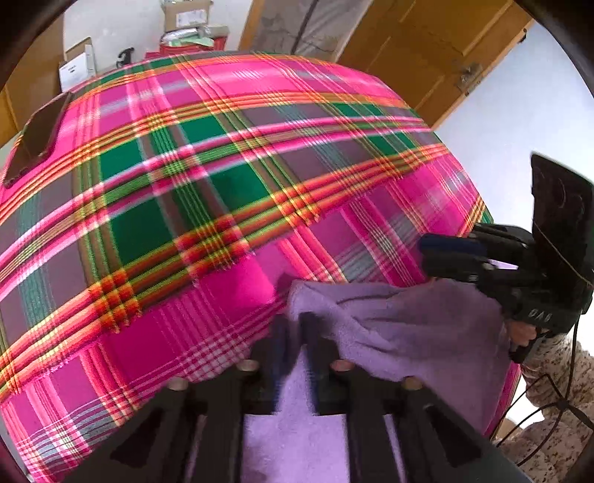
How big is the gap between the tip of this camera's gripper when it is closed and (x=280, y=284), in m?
0.024

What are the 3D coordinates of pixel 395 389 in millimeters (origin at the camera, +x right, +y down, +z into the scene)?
(36, 46, 66)

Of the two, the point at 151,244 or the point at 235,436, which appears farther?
the point at 151,244

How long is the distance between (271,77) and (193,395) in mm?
352

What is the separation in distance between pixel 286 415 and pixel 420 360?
109 millimetres

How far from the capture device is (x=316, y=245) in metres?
0.162

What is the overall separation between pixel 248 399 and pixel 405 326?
0.126 meters

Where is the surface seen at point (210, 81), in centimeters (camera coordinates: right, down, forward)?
(-10.2, -21.9, 20.3)

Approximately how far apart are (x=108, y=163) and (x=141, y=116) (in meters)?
0.067

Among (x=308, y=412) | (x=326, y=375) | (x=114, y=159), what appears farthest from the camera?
(x=114, y=159)

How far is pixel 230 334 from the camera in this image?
0.121m

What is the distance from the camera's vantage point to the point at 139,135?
14.6 centimetres

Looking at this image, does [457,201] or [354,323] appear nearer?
[354,323]

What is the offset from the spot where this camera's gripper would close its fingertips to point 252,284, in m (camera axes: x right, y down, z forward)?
(-0.025, -0.020, 0.006)

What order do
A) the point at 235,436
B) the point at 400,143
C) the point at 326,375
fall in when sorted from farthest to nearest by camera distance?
the point at 400,143, the point at 326,375, the point at 235,436

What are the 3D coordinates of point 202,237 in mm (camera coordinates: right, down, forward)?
(-58, -14, 136)

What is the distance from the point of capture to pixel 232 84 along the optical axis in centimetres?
21.0

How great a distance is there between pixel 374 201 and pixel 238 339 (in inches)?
6.55

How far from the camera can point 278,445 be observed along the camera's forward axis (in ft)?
0.308

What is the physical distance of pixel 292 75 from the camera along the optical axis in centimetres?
26.4

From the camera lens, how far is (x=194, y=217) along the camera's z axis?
139 mm

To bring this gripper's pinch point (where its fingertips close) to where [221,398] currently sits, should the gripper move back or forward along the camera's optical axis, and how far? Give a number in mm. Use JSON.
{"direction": "back", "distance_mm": 71}

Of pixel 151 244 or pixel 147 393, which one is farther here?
pixel 151 244

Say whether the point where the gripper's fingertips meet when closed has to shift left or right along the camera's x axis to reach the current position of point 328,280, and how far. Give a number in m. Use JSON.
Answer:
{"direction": "right", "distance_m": 0.023}

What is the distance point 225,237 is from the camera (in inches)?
5.56

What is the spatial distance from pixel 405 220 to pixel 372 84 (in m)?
0.384

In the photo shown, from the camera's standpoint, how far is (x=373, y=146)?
24.3 cm
